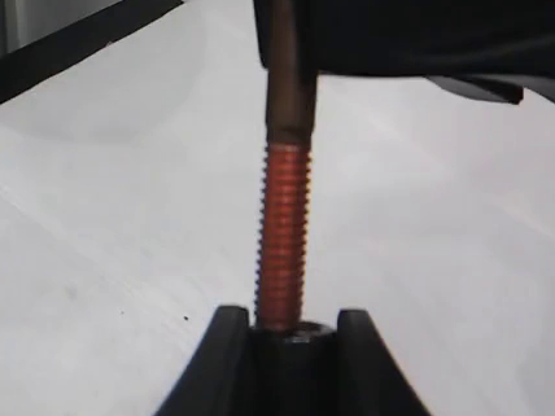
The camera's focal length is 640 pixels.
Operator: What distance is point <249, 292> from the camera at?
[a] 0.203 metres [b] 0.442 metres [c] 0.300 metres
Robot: b
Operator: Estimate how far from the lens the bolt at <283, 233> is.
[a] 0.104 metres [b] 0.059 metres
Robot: a
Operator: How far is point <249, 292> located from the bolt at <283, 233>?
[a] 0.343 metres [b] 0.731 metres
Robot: a
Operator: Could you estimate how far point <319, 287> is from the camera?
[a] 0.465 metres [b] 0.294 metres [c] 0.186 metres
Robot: a
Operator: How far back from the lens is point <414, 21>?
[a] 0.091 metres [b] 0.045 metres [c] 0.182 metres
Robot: a
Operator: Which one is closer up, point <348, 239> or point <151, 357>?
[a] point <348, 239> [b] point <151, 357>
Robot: b
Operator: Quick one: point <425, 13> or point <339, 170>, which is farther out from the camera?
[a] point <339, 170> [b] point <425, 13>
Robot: a
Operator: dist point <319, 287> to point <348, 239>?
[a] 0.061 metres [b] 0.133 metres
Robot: a
